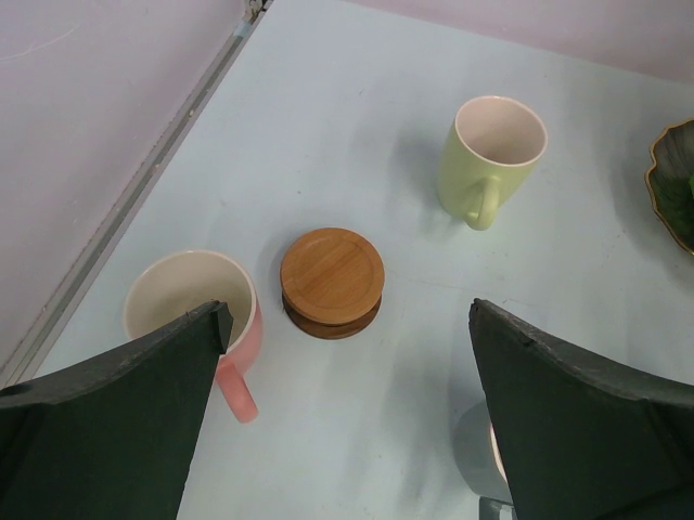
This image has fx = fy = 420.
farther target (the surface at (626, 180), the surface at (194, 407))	The surface at (626, 180).
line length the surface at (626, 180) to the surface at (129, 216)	54.2 centimeters.
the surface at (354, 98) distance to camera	51.2 centimeters.
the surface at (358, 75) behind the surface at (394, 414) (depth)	18.5 centimeters.
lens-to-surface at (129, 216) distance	42.4 centimeters.
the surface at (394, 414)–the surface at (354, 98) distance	36.6 centimeters.
